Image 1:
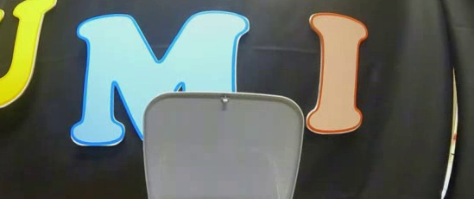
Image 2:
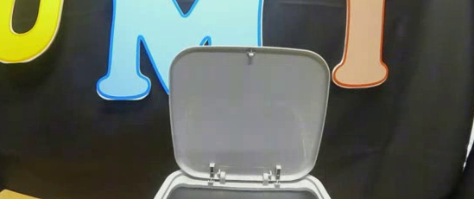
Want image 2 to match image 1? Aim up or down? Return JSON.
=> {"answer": "up"}
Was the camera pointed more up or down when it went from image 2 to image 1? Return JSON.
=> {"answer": "up"}
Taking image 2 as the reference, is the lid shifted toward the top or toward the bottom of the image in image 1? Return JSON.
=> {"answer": "toward the bottom"}
